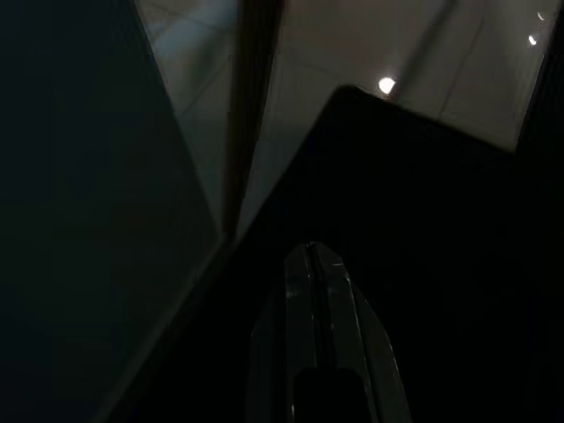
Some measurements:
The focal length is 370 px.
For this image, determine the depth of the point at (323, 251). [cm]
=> about 9.6 centimeters
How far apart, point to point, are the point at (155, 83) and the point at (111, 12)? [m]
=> about 0.089 meters
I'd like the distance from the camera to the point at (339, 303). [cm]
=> about 8.1 centimeters
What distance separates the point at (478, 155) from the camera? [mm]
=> about 905 millimeters
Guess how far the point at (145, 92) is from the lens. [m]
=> about 0.370 meters
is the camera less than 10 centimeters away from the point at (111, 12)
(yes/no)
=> no
